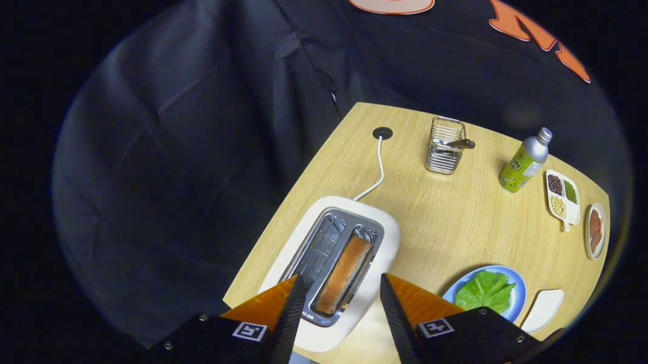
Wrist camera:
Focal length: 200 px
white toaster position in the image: column 387, row 231
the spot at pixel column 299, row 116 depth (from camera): 85.0 cm
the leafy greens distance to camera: 21.0 cm
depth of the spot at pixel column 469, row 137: 43.0 cm
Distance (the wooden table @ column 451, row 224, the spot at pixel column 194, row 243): 84.2 cm
